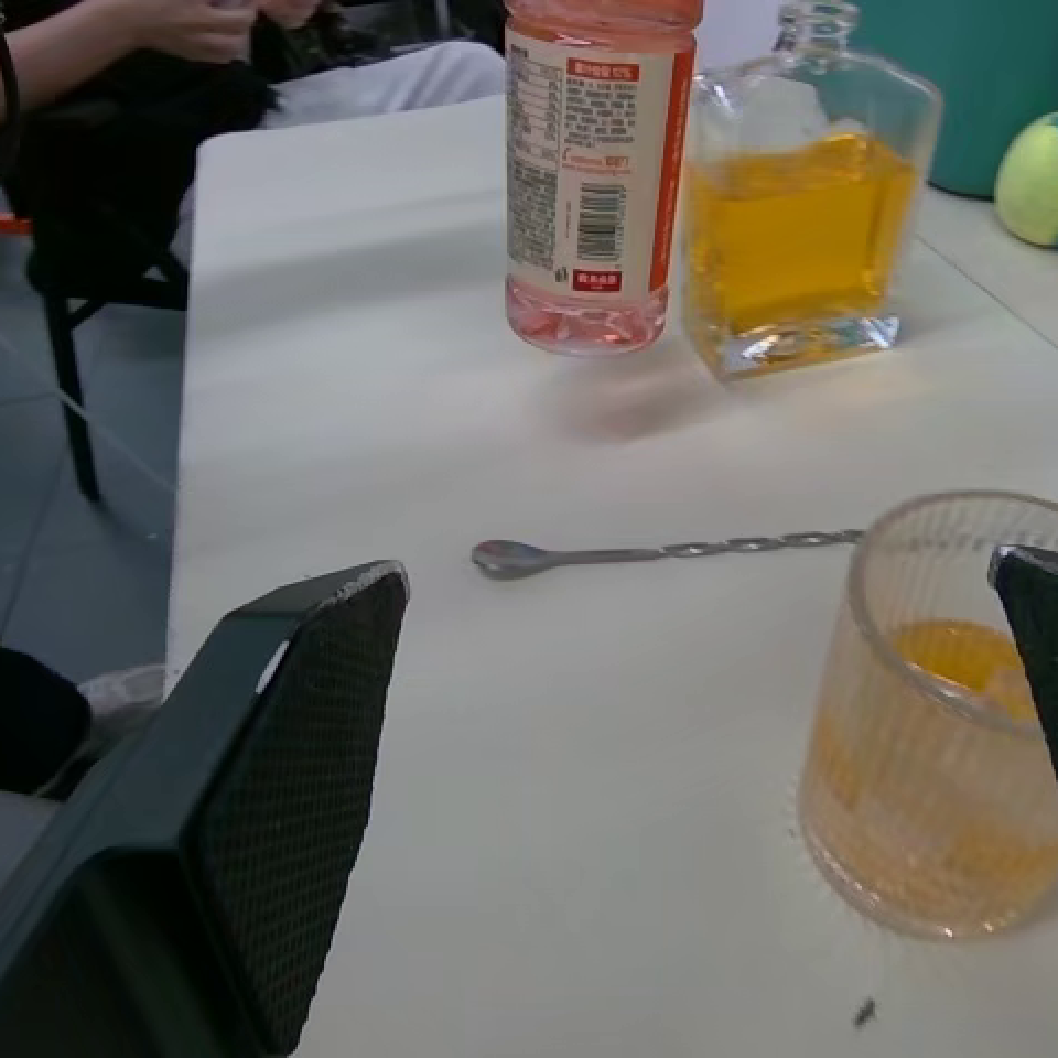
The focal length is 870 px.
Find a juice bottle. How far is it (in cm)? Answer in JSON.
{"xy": [598, 67], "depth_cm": 27.8}
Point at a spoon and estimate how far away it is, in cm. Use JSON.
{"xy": [503, 560], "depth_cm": 30.9}
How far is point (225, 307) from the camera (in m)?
0.441
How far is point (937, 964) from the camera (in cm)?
21.3
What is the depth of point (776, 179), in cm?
34.0
